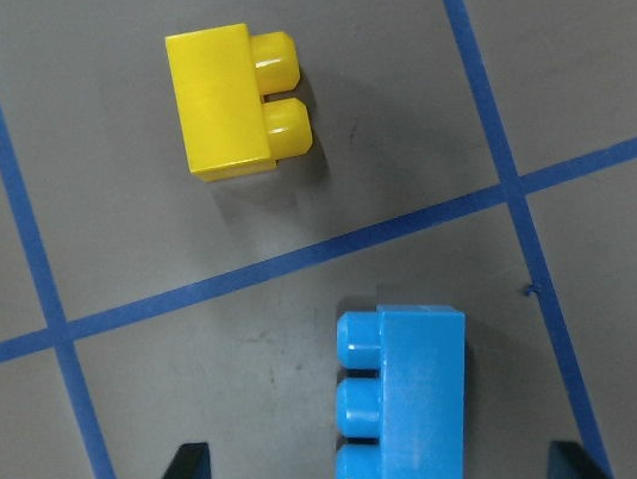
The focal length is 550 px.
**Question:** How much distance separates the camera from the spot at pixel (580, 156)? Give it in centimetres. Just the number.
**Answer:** 27.1

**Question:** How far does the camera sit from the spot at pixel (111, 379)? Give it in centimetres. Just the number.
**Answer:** 27.7

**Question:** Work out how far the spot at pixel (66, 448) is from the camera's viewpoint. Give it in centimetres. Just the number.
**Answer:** 27.7

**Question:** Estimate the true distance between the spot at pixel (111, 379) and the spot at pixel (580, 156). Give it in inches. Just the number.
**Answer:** 10.2

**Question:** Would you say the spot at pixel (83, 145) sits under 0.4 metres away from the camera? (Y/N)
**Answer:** Y

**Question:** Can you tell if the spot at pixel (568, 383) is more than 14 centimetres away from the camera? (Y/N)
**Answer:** Y

